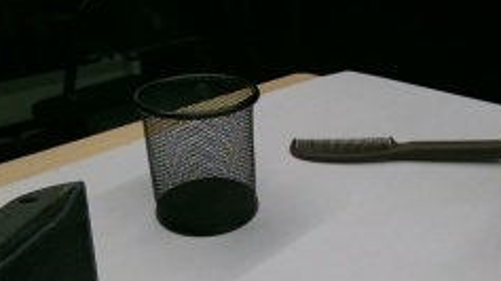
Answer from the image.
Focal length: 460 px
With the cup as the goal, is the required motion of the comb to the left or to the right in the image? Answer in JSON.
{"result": "left"}

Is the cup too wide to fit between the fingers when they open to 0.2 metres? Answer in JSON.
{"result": false}

